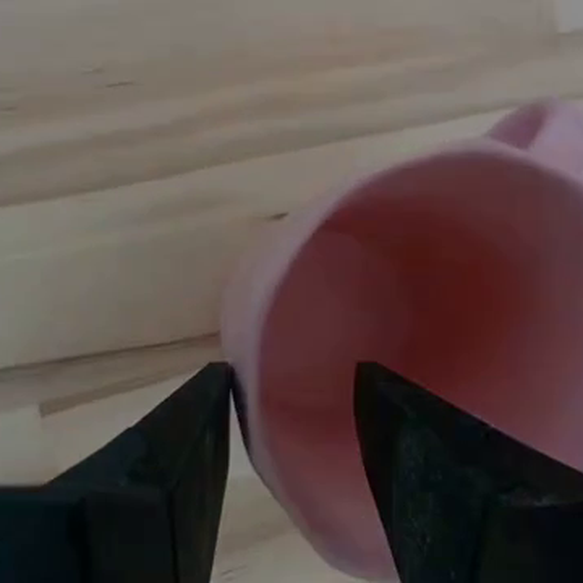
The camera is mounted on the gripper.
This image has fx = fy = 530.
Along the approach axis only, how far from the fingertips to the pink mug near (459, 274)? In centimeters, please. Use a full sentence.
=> Projected onto the approach axis, the distance from the fingertips to the pink mug comes to 4.8 cm.
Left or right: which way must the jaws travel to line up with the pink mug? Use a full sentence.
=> Relative to the end effector, the pink mug falls on the right.
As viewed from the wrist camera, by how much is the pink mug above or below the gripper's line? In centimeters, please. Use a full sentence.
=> To line the gripper up with the pink mug in its own frame, it must move 0.9 cm up.
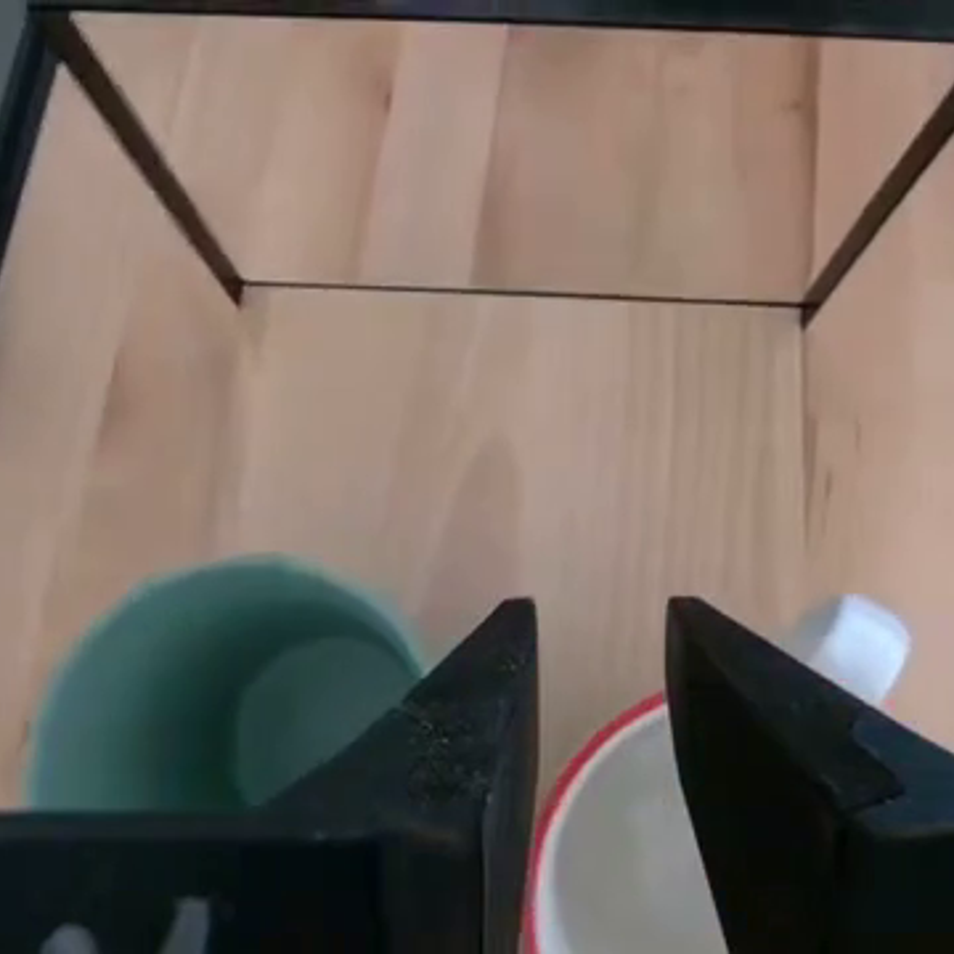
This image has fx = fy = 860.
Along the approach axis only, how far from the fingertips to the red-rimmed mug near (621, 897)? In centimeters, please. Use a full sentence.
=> Projected onto the approach axis, the distance from the fingertips to the red-rimmed mug near (621, 897) comes to 3.4 cm.
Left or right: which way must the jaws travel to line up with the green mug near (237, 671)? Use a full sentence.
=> Relative to the end effector, the green mug near (237, 671) falls on the left.
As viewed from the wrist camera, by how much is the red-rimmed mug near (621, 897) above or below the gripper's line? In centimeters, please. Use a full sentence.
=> To line the gripper up with the red-rimmed mug near (621, 897) in its own frame, it must move 8.1 cm down.
